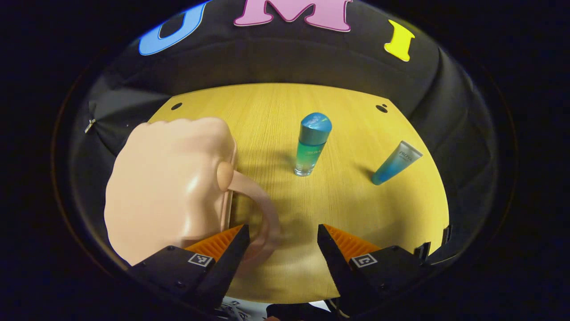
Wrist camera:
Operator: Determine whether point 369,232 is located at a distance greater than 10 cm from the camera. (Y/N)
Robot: Y.
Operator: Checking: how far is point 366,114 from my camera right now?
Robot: Depth: 41.7 cm.
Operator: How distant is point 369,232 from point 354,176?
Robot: I get 13.7 cm.
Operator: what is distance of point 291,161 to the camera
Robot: Point 291,161 sits about 29.4 cm away.
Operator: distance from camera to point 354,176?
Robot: Maybe 27.9 cm.
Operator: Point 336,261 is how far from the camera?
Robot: Close to 7.9 cm.
